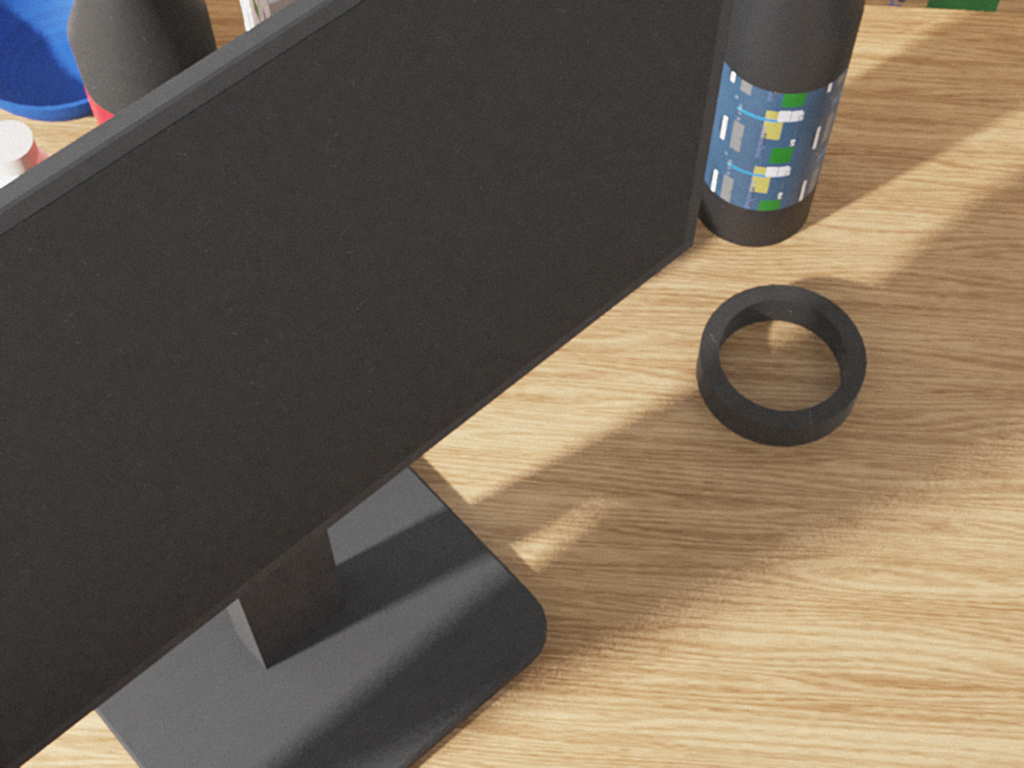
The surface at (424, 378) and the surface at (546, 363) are 9.9 in apart.
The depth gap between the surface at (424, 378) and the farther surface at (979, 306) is 10.4 in.
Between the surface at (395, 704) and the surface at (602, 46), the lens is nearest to the surface at (602, 46).
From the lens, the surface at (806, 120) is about 36.2 in away.
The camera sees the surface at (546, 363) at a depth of 38.8 in.
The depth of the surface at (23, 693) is 26.7 in.
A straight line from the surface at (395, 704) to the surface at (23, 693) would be 9.5 in long.
